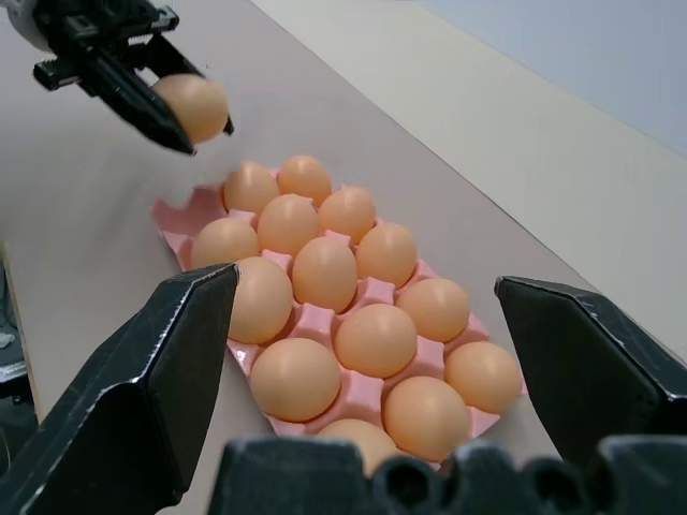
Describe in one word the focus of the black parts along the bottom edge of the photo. blurry
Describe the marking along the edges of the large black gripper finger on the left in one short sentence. Its black edges have pale, worn-looking lines.
What is the depth value of the spot at x=525, y=374? Looks like 9.1 cm.
How much more depth does the spot at x=390, y=124 have than the spot at x=411, y=241? The spot at x=390, y=124 is farther by 21.4 cm.
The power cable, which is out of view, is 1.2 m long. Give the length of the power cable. 1.2 m
is the spot at x=339, y=276 more distant from the lens than the spot at x=286, y=170 Nope
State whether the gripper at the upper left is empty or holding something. holding an egg
Say the depth of the carton at pixel x=176, y=221. It's 29.0 cm away.
